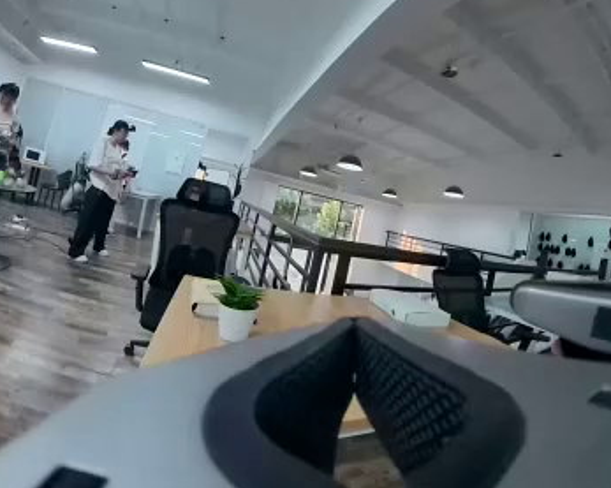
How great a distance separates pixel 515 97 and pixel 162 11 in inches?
236.07

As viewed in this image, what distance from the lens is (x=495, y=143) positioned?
15.303ft

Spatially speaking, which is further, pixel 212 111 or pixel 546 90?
pixel 212 111

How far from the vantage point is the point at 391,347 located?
89 mm

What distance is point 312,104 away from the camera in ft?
7.686

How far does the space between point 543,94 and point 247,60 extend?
16.985 ft

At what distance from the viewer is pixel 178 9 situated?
3057mm

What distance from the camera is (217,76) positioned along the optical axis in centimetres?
490.2

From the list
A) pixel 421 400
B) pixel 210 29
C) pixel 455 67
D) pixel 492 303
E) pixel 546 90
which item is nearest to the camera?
pixel 421 400

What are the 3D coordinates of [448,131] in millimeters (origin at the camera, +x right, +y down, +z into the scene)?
(3082, -2383, 4852)

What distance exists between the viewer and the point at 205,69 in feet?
15.792

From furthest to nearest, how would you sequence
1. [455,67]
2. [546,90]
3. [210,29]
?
[210,29] → [546,90] → [455,67]

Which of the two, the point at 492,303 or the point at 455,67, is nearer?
the point at 492,303

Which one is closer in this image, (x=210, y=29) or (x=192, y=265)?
(x=192, y=265)

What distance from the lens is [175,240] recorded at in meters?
1.635

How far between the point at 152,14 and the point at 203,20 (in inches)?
40.90

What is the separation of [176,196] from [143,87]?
4678 mm

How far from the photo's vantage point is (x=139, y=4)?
116.29 inches

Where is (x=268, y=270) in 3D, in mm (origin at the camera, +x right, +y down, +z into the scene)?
(-350, 253, 2569)

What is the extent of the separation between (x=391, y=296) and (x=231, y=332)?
0.788 meters

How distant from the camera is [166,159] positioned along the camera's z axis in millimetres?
4879

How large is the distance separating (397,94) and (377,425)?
16.818 ft

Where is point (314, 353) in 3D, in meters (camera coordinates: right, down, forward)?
(0.002, 0.038, 0.092)
